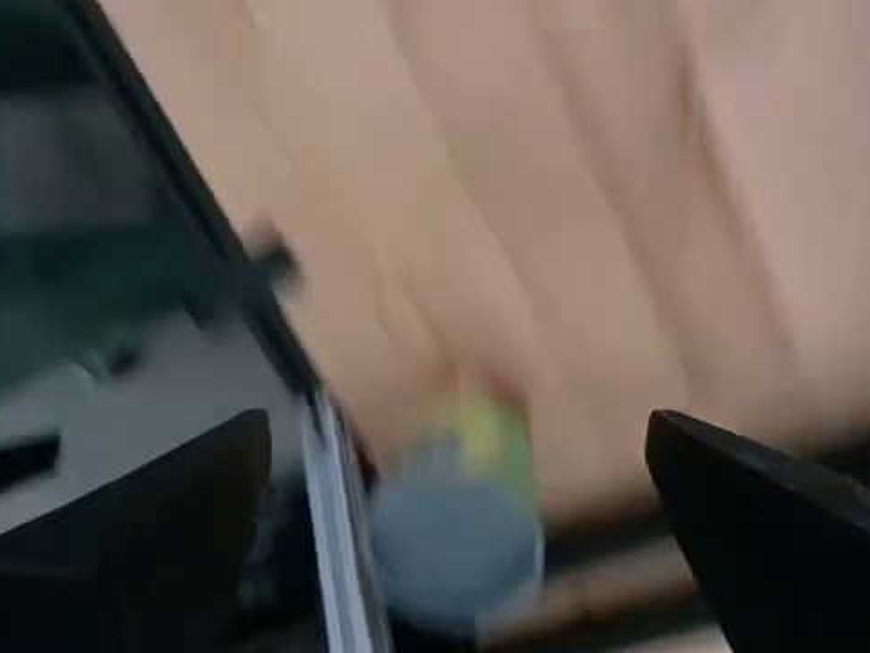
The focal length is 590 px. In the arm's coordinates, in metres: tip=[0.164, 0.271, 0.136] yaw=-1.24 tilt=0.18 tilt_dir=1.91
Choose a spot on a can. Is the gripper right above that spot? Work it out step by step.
Can: pixel (463, 508)
Spot straight below the gripper: (502, 248)
Gap right in the picture ~ -0.005 m
Gap up in the picture ~ -0.074 m
Picture right, in the arm's axes = (cos(yaw), sin(yaw)) = (cos(-1.24), sin(-1.24)) = (0.325, -0.946)
Picture up, in the arm's axes = (-sin(yaw), cos(yaw)) = (0.946, 0.325)
Move = gap right * picture right + gap up * picture up = -0.005 * (0.325, -0.946) + (-0.074) * (0.946, 0.325) = (-0.072, -0.019) m
New position = tip + move = (0.164, 0.271) + (-0.072, -0.019) = (0.092, 0.252) m
Distance to move = sqrt((-0.072)**2 + (-0.019)**2) = 0.074 m
Lined up (within 0.02 m)? 0.074 >= 0.02, so no
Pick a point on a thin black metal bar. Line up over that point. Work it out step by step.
Thin black metal bar: pixel (191, 218)
Spot straight below the gripper: (502, 248)
Gap right in the picture ~ -0.140 m
Gap up in the picture ~ 0.009 m
Picture right, in the arm's axes = (cos(yaw), sin(yaw)) = (cos(-1.24), sin(-1.24)) = (0.325, -0.946)
Picture up, in the arm's axes = (-sin(yaw), cos(yaw)) = (0.946, 0.325)
Move = gap right * picture right + gap up * picture up = -0.140 * (0.325, -0.946) + 0.009 * (0.946, 0.325) = (-0.037, 0.135) m
New position = tip + move = (0.164, 0.271) + (-0.037, 0.135) = (0.127, 0.406) m
Distance to move = sqrt((-0.037)**2 + 0.135**2) = 0.140 m
Lined up to begin with (within 0.02 m)? 0.140 >= 0.02, so no
